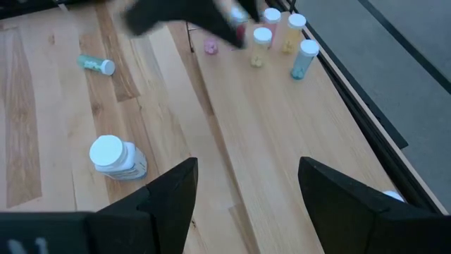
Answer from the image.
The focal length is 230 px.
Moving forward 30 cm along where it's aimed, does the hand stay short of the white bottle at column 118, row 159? no
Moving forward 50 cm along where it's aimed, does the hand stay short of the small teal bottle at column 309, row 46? no
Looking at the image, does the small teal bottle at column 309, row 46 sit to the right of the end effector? yes
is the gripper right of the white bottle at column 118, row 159 yes
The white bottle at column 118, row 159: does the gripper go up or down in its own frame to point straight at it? down
